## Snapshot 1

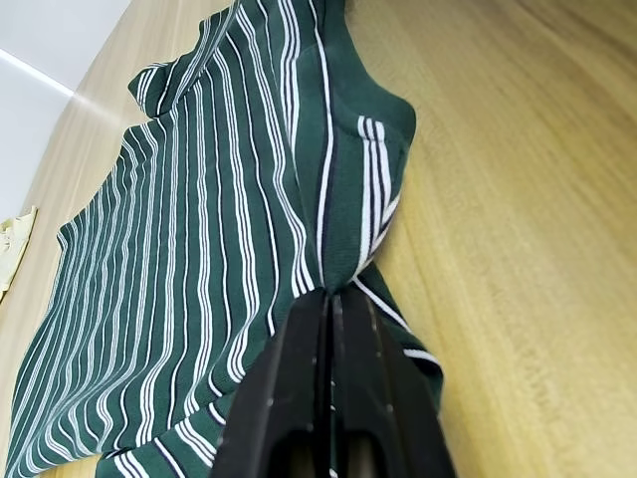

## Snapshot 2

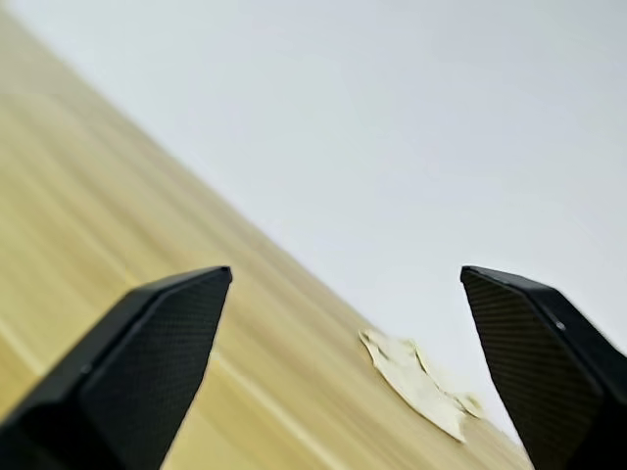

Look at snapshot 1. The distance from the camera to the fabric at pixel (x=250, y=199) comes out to 16.8 centimeters.
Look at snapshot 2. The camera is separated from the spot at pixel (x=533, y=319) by 6.3 centimeters.
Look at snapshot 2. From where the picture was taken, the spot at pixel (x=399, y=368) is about 53.2 centimeters away.
